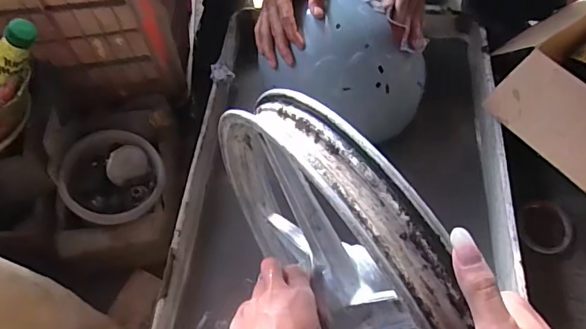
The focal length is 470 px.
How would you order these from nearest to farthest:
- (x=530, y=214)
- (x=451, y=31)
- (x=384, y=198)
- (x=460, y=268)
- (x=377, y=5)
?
(x=460, y=268) < (x=384, y=198) < (x=377, y=5) < (x=530, y=214) < (x=451, y=31)

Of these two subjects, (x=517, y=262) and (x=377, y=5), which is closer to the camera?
(x=517, y=262)

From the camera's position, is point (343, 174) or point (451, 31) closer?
point (343, 174)

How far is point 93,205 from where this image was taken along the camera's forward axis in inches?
27.73

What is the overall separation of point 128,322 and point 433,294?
57.0 cm

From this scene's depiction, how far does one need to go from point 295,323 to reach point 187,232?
1.225 feet

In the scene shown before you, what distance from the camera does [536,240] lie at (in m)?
0.754

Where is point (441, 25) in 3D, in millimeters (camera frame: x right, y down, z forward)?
(288, -270, 897)

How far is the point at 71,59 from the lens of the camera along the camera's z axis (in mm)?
826

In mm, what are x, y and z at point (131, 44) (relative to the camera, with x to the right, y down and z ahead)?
(-288, -214, 834)

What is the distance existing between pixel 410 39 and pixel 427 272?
46.8cm

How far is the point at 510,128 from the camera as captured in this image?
723 millimetres

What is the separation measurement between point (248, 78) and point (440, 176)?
17.13 inches

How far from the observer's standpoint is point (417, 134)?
863 millimetres

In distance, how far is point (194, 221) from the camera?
73.1 cm

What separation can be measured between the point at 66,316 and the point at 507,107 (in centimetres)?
70.1

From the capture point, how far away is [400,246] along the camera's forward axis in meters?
0.315

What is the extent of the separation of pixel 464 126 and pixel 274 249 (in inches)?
16.23

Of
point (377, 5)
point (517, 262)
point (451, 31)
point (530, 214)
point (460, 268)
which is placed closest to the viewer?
point (460, 268)

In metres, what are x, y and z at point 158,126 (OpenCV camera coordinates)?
(-0.229, -0.065, 0.799)

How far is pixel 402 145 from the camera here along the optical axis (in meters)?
0.862

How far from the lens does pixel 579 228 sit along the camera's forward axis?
2.380 ft
